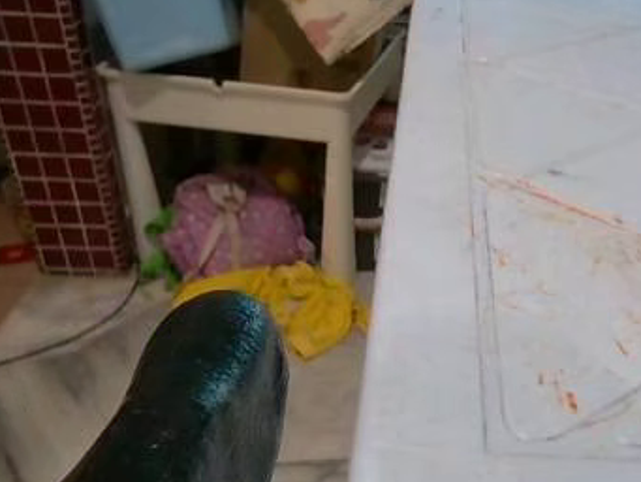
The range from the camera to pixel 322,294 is 1.4m.
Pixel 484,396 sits 0.2m from the camera.
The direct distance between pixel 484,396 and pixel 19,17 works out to 1.3m.
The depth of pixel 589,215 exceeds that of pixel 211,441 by 0.2m.
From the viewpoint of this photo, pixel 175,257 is 1.4m away.
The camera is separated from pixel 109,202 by 1.4m.
